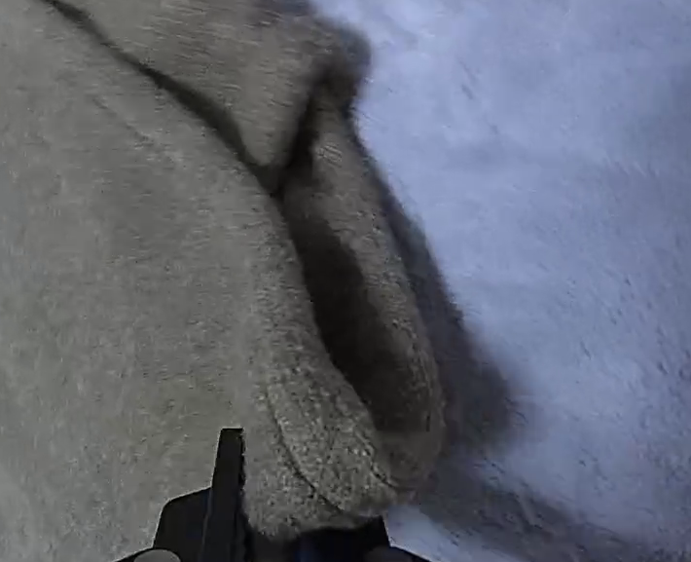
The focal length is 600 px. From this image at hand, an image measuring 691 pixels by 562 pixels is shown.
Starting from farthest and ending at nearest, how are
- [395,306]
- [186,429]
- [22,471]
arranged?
1. [22,471]
2. [186,429]
3. [395,306]

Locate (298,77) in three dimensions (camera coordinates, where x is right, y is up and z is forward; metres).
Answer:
(-0.008, 0.038, 0.107)

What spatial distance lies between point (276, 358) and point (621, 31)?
0.075 metres

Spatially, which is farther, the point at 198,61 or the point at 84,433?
the point at 84,433

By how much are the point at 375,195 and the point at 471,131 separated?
0.072ft

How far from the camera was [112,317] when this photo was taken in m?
0.147

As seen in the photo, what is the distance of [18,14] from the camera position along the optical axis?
153mm

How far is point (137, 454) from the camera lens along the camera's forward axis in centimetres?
14.9

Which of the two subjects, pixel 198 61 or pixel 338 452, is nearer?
pixel 338 452

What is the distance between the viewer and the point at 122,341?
14.5 centimetres

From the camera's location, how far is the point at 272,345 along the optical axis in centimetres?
9.8

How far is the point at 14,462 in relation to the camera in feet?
0.668

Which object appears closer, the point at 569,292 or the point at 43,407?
the point at 569,292

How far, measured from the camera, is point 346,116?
0.360 ft

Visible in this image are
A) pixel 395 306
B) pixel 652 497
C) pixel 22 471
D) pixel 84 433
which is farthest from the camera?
pixel 22 471

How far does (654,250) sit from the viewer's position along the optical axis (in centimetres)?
8.0

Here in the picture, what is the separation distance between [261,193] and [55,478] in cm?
13.9

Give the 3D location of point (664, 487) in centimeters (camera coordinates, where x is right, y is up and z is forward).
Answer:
(5.1, -3.2, 8.1)

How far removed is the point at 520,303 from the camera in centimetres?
9.4

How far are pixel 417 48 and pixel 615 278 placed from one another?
5.0 centimetres

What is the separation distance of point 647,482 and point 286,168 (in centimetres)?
8.8

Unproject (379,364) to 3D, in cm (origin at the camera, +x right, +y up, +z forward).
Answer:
(0.6, -1.5, 10.5)

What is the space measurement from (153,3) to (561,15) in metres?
0.095
